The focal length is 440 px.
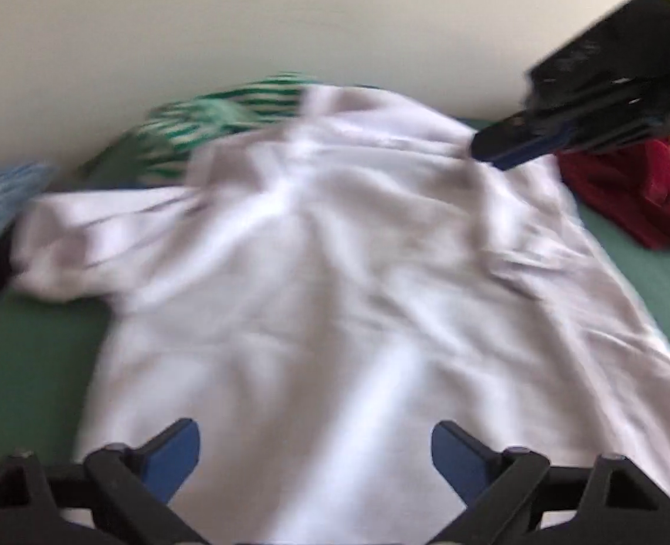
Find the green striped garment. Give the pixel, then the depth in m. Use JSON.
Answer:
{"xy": [219, 117], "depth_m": 0.380}

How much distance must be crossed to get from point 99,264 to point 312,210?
0.487 ft

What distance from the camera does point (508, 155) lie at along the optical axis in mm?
205

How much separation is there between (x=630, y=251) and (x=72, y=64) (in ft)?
2.310

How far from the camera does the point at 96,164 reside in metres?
0.588

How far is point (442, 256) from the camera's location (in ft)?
0.878

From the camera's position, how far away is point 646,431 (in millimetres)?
173

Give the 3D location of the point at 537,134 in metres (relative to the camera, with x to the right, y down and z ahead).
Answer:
(0.093, -0.065, 0.182)

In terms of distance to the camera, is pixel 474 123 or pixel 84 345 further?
pixel 474 123

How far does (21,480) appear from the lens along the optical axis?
0.071 metres

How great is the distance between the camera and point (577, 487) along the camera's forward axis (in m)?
0.080

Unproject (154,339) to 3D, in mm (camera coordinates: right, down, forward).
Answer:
(-96, 34, 219)

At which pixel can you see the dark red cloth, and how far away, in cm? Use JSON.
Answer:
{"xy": [641, 194], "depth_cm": 36.6}

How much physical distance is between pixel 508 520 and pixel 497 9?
2.087 feet

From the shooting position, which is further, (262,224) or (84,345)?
(262,224)

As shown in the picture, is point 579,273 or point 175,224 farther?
point 175,224

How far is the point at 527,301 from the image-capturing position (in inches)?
9.61

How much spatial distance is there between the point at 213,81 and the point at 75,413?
49.1cm

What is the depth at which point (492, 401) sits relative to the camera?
0.194m
